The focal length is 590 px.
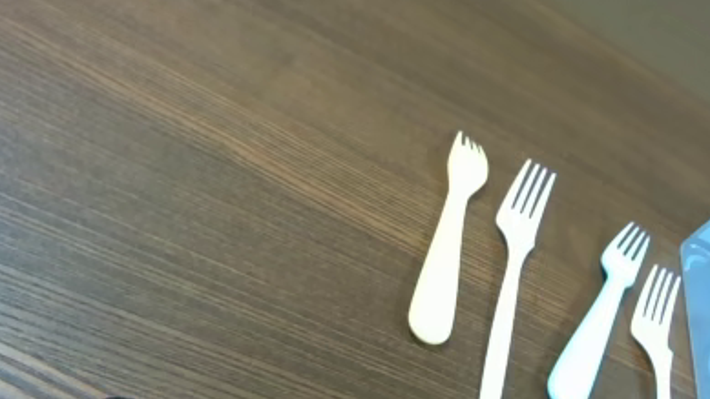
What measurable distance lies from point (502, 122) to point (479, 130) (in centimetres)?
2.9

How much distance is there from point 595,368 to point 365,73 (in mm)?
225

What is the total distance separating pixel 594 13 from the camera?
1.894 feet

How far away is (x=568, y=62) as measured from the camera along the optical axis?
51.9cm

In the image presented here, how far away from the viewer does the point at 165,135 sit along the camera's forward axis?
0.952ft

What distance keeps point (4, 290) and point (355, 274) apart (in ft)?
0.445

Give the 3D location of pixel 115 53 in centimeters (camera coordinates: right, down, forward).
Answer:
(-11.7, -7.2, 31.1)

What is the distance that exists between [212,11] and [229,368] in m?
0.222

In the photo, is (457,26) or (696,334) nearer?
(696,334)

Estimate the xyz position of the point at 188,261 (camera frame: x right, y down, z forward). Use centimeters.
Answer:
(-6.7, 2.6, 25.3)

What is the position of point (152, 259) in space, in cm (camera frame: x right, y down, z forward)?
(-8.0, 2.4, 24.7)

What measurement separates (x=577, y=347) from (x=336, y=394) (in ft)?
0.447

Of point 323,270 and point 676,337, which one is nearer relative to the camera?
point 323,270

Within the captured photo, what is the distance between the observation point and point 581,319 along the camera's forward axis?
318 mm

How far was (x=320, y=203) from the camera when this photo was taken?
0.300 meters

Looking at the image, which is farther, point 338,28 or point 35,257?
point 338,28

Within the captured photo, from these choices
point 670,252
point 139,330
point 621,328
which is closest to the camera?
point 139,330

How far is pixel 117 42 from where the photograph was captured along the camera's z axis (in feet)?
1.036

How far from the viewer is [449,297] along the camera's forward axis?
0.284 metres

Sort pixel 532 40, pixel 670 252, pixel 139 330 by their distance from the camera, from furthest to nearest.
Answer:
pixel 532 40, pixel 670 252, pixel 139 330

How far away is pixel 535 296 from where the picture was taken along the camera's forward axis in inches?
12.48

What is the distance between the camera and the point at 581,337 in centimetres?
30.1

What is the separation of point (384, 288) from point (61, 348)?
0.436 ft
